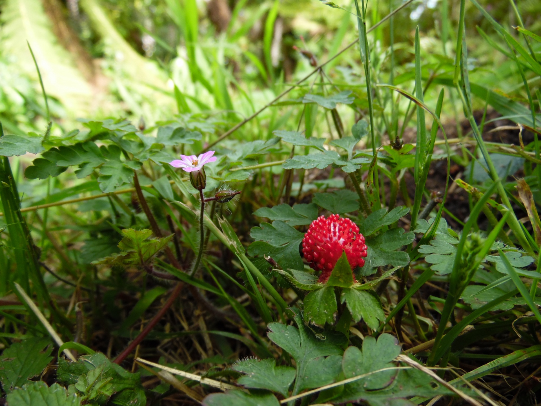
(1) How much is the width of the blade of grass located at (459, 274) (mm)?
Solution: About 4 mm across.
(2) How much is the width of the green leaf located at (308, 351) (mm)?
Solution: About 18 mm across.
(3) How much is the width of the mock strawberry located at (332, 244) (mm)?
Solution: About 13 mm across.
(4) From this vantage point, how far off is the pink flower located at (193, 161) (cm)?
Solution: I'd estimate 8.4 cm.
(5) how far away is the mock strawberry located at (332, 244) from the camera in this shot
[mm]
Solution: Somewhere near 79 mm.
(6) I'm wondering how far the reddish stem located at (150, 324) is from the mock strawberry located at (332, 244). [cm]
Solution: Around 5.3 cm, point to point.
